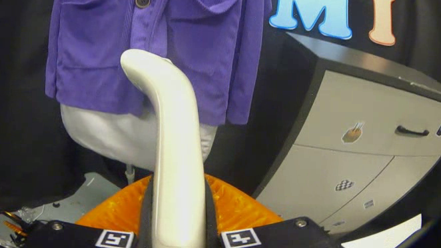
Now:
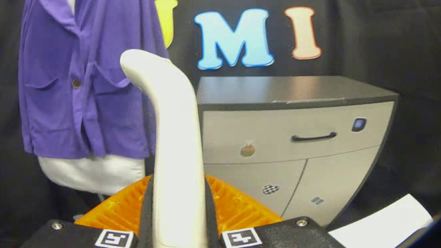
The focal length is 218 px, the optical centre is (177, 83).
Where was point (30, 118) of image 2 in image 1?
[60, 48]
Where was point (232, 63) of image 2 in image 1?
[308, 27]
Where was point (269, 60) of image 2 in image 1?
[347, 34]
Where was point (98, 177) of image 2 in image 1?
[142, 143]
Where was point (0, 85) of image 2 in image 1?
[32, 18]
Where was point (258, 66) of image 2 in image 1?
[335, 37]
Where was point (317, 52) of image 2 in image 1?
[392, 40]
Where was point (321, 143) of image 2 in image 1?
[413, 140]
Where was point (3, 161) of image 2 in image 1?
[20, 106]
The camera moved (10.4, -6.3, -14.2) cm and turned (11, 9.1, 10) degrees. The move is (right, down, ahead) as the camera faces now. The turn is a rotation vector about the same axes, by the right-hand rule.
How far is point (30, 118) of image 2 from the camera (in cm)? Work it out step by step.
In image 1: (60, 48)
Lens distortion: too large to triangulate
Estimated depth ≈ 46.7 cm
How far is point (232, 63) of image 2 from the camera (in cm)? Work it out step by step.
In image 1: (308, 27)
Lens distortion: too large to triangulate
Estimated depth ≈ 96.3 cm
